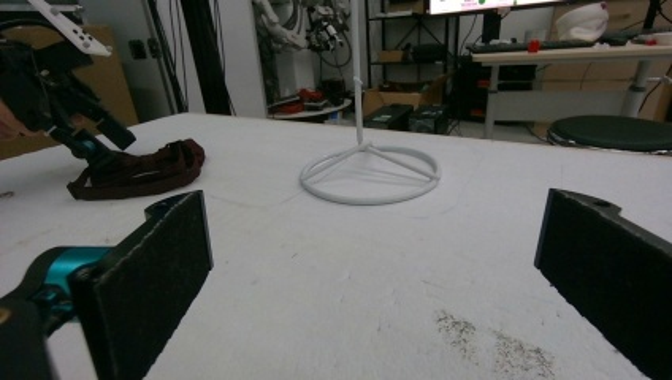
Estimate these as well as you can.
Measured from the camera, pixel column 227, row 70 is 97.5 inches away.
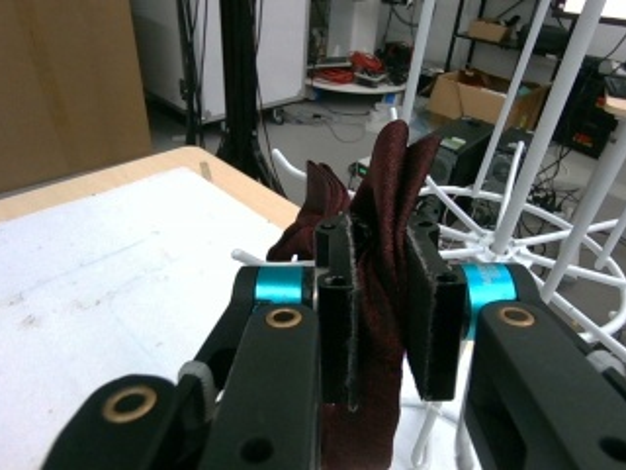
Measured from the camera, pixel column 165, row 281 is 17.3 inches away.
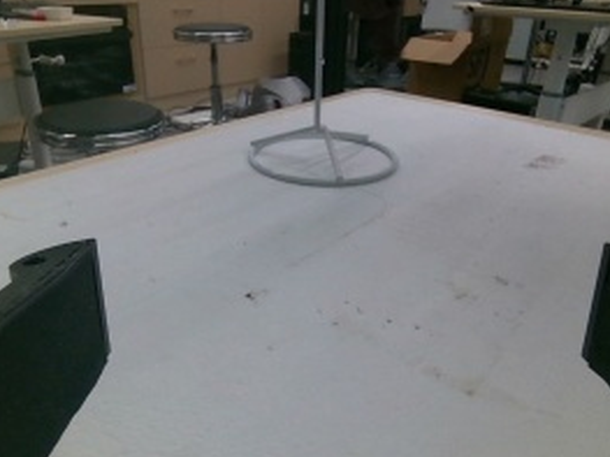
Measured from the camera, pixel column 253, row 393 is 8.3 inches away.
